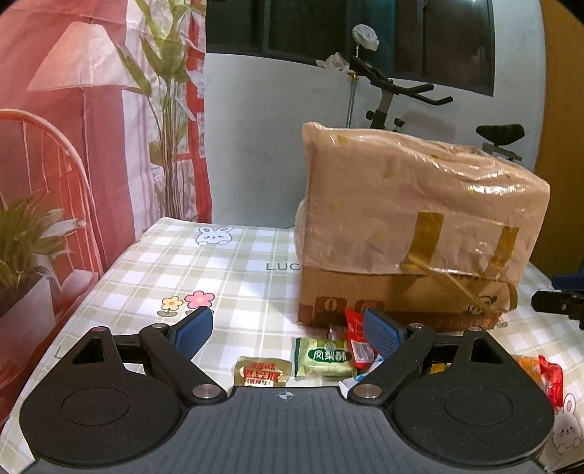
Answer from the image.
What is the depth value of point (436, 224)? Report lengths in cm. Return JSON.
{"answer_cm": 22.7}
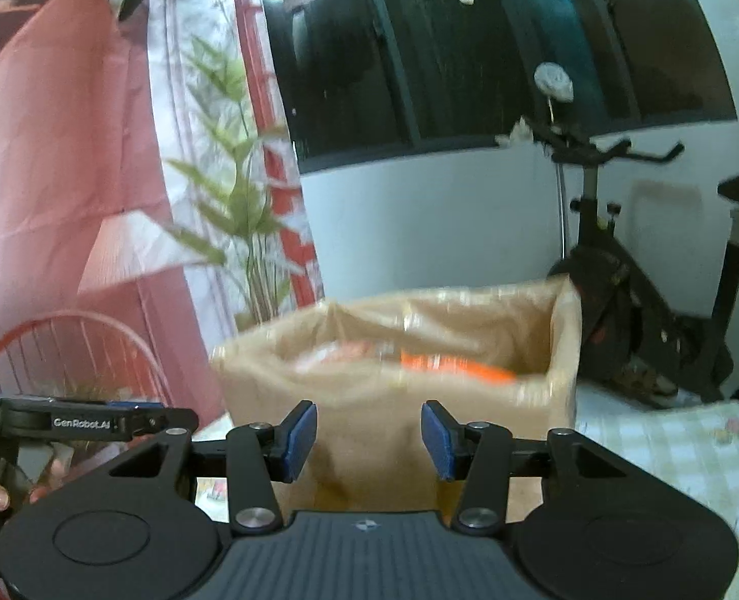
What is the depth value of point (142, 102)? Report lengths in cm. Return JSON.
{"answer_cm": 55.8}
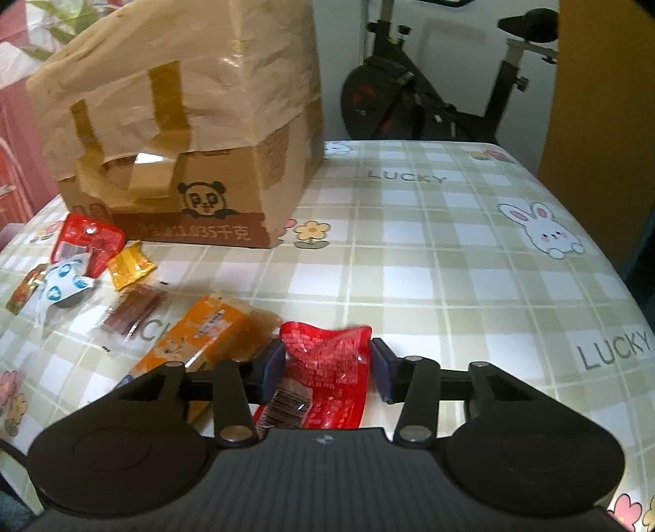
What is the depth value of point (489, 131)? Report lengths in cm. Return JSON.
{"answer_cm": 84.7}
